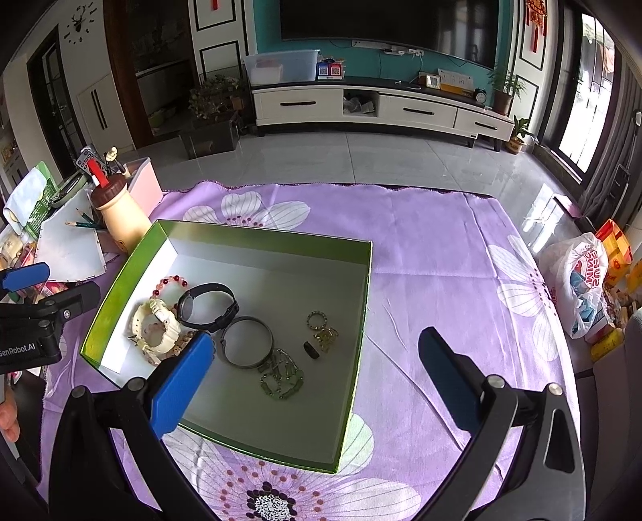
What's the camera's distance to pixel (239, 239)?
A. 0.15 metres
B. 0.04 metres
C. 0.08 metres
D. 0.27 metres
D. 0.27 metres
dist pixel (379, 162) to pixel (384, 267)?
A. 0.62 metres
B. 1.22 metres
B. 1.22 metres
In this picture, how far from the camera is pixel (505, 154)?
A. 1.59 metres
B. 0.73 metres
A. 1.59 metres
What's the depth of pixel (362, 76) in this frame?
A. 2.20 metres
B. 4.92 metres
C. 3.29 metres
D. 1.47 metres
D. 1.47 metres
Looking at this photo, what's the depth of pixel (159, 353)?
A. 0.14 metres
B. 0.22 metres
C. 0.09 metres
D. 0.06 metres
B. 0.22 metres
Tell me the distance from the camera to pixel (384, 267).
A. 0.63 metres
B. 0.31 metres
B. 0.31 metres
Give the depth of pixel (175, 164) relative to the camera.
A. 5.98 metres
B. 2.99 metres
C. 11.97 metres
D. 1.49 metres
D. 1.49 metres
